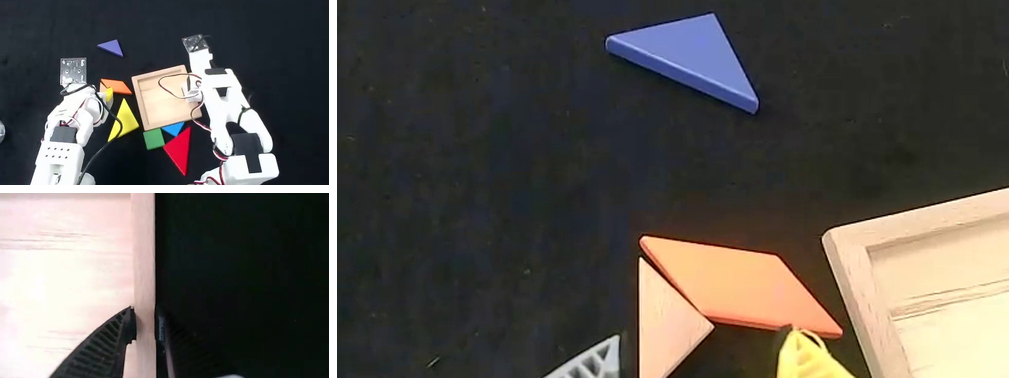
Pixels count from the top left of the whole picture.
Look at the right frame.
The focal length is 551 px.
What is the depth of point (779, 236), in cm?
20.3
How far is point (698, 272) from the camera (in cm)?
18.7
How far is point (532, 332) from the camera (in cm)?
18.2
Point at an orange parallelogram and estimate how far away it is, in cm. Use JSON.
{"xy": [741, 285], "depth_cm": 18.9}
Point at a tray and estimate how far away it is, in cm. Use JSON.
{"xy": [959, 328], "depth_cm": 19.6}
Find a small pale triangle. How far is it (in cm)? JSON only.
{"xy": [665, 327], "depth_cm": 17.8}
